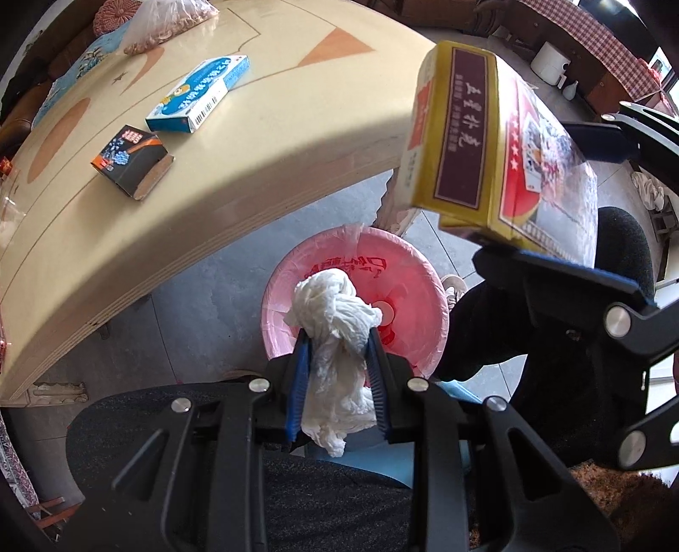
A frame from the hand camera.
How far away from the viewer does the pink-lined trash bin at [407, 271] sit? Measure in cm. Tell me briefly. Maybe 40.0 cm.
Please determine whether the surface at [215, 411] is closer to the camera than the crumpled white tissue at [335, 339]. Yep.
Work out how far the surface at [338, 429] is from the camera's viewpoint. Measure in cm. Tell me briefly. Close to 11.2 cm.
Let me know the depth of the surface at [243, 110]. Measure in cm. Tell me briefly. 18.9 cm.
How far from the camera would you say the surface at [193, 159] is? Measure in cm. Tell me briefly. The surface at [193, 159] sits about 17.4 cm away.
